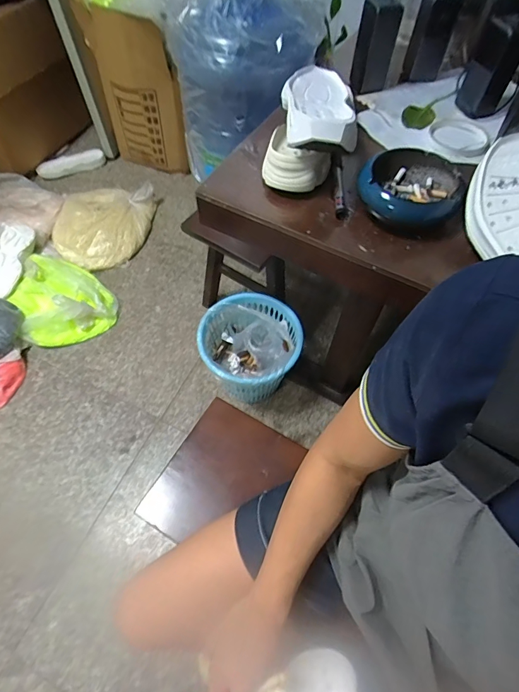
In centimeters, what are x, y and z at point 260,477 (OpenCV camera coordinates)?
(0.1, 21.9, 66.4)

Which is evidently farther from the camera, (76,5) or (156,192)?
(156,192)

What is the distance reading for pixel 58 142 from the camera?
1556 millimetres

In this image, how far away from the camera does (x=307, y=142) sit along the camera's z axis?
0.51 meters

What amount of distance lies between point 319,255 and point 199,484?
0.41 metres

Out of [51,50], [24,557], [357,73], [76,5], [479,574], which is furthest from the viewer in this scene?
[51,50]

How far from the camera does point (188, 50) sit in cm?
66.3

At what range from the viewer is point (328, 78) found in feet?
2.21

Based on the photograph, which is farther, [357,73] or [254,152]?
[254,152]

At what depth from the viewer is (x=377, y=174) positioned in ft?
1.92

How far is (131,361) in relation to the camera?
120.9 centimetres

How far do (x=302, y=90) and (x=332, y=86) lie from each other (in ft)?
0.20

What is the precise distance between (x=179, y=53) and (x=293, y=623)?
870mm

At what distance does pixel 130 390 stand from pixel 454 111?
3.345ft

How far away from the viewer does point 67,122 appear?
152.6cm

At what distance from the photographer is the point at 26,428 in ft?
3.62

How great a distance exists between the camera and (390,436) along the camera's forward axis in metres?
0.34

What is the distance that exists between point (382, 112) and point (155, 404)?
899 mm

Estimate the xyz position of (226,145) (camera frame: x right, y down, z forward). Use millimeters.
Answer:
(-67, -404, 792)

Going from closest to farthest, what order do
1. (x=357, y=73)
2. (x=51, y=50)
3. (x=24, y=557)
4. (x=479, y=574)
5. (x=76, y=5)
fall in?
1. (x=479, y=574)
2. (x=357, y=73)
3. (x=24, y=557)
4. (x=76, y=5)
5. (x=51, y=50)

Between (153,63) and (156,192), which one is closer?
(153,63)

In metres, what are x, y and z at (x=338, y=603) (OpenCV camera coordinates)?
(0.087, 0.283, 0.440)

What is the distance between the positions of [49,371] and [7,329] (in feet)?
0.56
